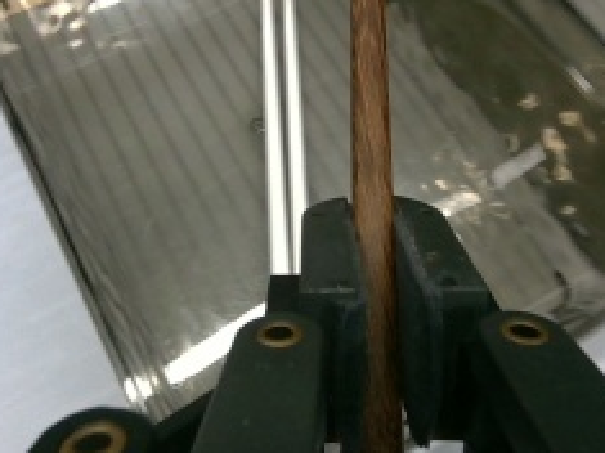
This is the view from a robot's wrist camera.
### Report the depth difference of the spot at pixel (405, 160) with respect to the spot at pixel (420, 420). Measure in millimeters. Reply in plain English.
Depth difference is 154 millimeters.

